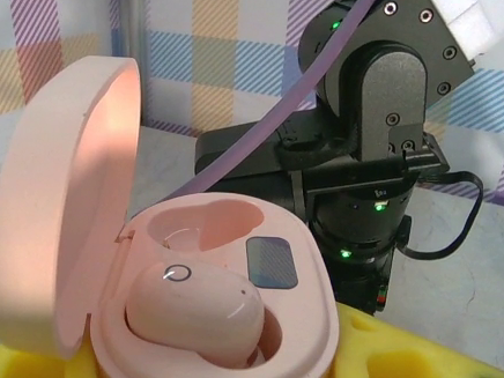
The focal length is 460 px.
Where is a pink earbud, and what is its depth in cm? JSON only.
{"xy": [194, 305], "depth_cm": 6.4}
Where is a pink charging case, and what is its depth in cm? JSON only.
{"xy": [97, 247], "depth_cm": 8.7}
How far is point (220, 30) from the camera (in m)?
0.794
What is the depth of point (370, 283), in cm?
31.6
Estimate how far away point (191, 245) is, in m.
0.097
